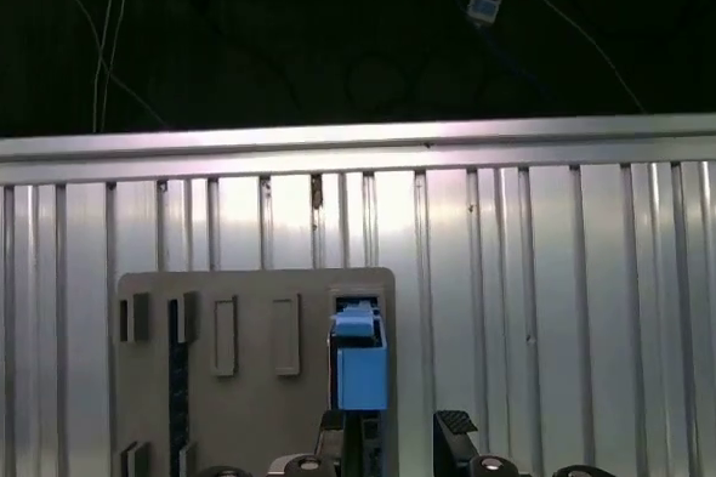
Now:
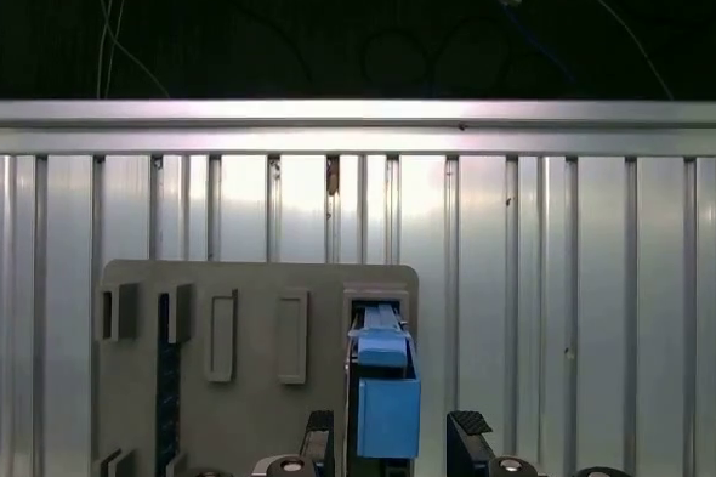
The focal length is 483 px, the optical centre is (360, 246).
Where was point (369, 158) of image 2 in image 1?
[348, 175]
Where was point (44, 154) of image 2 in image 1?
[62, 183]
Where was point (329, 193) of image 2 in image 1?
[314, 207]
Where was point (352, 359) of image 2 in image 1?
[332, 334]
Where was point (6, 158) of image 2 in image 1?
[29, 187]
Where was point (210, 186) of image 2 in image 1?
[210, 205]
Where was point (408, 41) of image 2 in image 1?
[389, 64]
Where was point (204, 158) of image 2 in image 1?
[203, 181]
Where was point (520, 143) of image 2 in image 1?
[478, 157]
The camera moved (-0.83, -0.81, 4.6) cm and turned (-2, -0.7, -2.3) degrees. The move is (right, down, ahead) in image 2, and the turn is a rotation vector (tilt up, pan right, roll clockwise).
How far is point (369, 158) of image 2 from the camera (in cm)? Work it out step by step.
Match in image 1: (348, 175)
Lens distortion: small
Corrected for the turn = (348, 175) rotated by (2, 0.7, 2.3) degrees = (357, 157)
Disparity in x = 357 - 369 = -12 px
Pixels from centre = 357 - 360 = -3 px
Depth = (focal length * move right - pixels from centre * move ahead) / disparity = (483 * (-0.83) - (-3) * 4.6) / (-12) = (-400.89 - (-13.8)) / (-12) = -387.09 / (-12) = 32.3 cm
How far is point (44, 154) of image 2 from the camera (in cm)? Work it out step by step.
Match in image 1: (62, 183)
Lens distortion: small
Corrected for the turn = (62, 183) rotated by (2, 0.7, 2.3) degrees = (72, 155)
Disparity in x = 72 - 44 = 28 px
Pixels from centre = 72 - 360 = -288 px
Depth = (focal length * move right - pixels from centre * move ahead) / disparity = (483 * (-0.83) - (-288) * 4.6) / 28 = (-400.89 - (-1324.8)) / 28 = 923.91 / 28 = 33.0 cm
